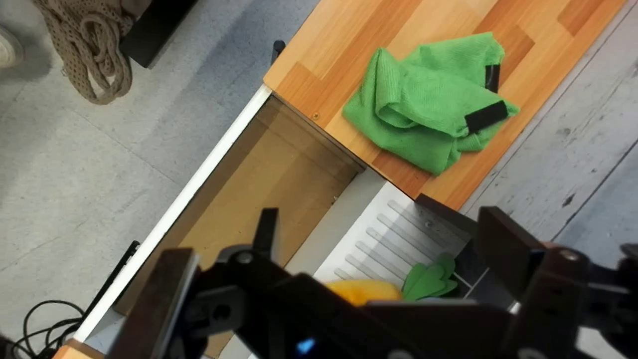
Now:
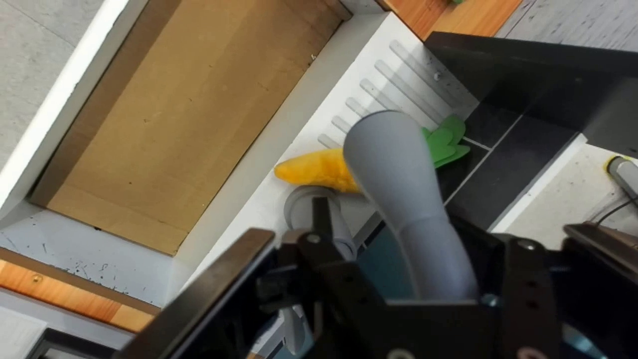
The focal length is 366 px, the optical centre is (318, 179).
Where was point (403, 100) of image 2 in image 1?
[402, 243]
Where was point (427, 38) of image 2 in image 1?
[417, 197]
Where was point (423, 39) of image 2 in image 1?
[414, 198]
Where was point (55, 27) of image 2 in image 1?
[140, 152]
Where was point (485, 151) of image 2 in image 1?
[468, 288]
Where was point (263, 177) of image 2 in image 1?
hidden
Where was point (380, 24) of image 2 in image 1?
[379, 190]
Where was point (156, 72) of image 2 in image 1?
[217, 213]
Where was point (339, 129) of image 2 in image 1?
[351, 264]
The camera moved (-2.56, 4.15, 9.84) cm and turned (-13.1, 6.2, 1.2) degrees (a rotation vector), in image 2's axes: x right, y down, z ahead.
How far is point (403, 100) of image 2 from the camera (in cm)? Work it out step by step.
Match in image 1: (402, 243)
Lens distortion: small
With the camera's turn undone = (402, 243) rotated by (13.1, -6.2, -1.2) degrees = (361, 157)
Disparity in y = 157 − 100 = 57 px
Pixels from centre = 157 − 179 = -22 px
Depth = (focal length × move down − pixels from centre × move ahead) ÷ disparity = (366 × 4.15 − (-22) × 9.84) ÷ 57 = (1518.9 − (-216.48)) ÷ 57 = 1735.38 ÷ 57 = 30.4 cm
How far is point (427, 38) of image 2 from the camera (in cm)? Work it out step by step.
Match in image 1: (417, 197)
Lens distortion: small
With the camera's turn undone = (417, 197) rotated by (13.1, -6.2, -1.2) degrees = (376, 111)
Disparity in y = 111 − 38 = 73 px
Pixels from centre = 111 − 179 = -68 px
Depth = (focal length × move down − pixels from centre × move ahead) ÷ disparity = (366 × 4.15 − (-68) × 9.84) ÷ 73 = (1518.9 − (-669.12)) ÷ 73 = 2188.02 ÷ 73 = 30.0 cm
